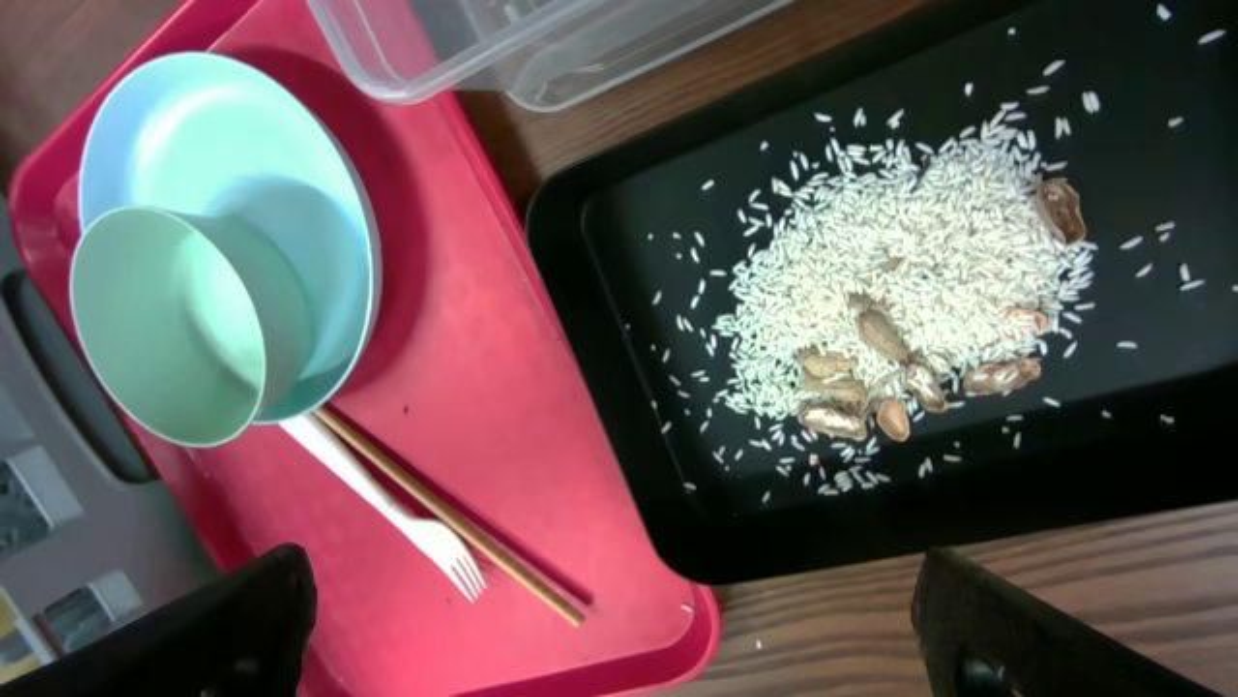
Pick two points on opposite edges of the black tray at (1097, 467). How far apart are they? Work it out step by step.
Actual size ≈ 19.5 cm
Edges: (869, 38), (954, 542)
Size in pixels = √((954 − 869)² + (542 − 38)²) = 511 px
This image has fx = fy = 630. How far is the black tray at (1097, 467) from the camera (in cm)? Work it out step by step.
Depth = focal length × actual size / size in pixels = 630 × 19.5 / 511 = 24.0 cm
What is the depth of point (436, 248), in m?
0.31
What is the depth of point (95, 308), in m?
0.32
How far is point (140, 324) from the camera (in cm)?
33.1
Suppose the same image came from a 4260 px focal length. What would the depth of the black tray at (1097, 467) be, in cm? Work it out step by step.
Depth = focal length × actual size / size in pixels = 4260 × 19.5 / 511 = 162.6 cm
